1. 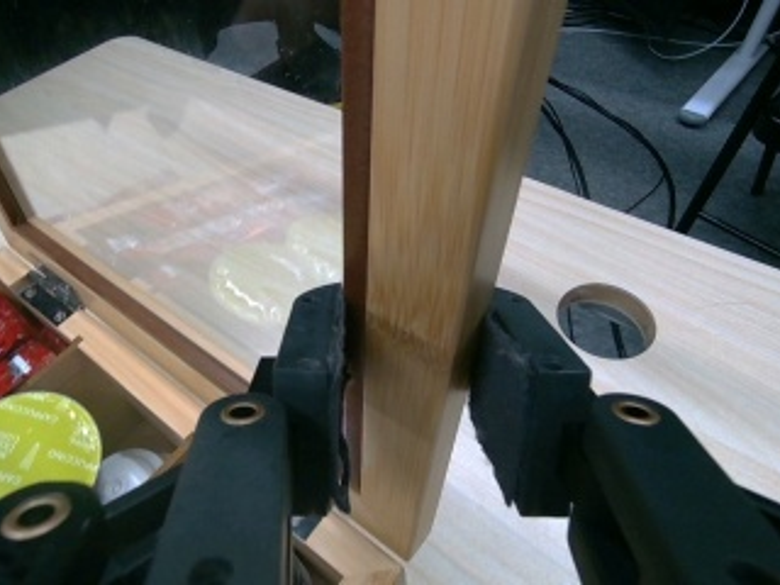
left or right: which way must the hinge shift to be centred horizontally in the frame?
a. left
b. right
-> b
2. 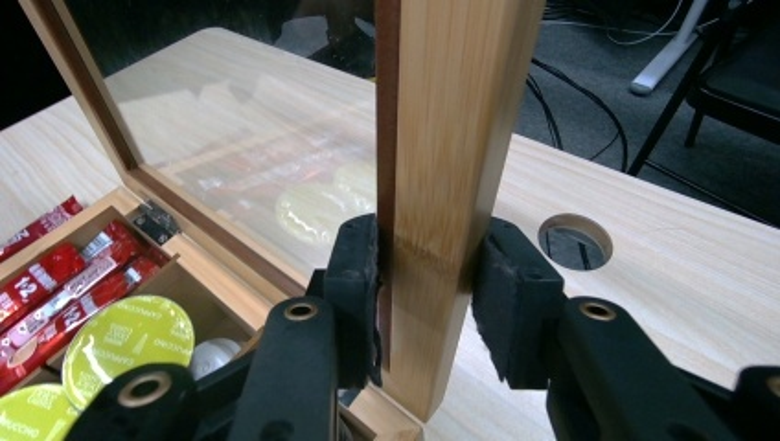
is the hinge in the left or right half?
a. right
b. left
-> b
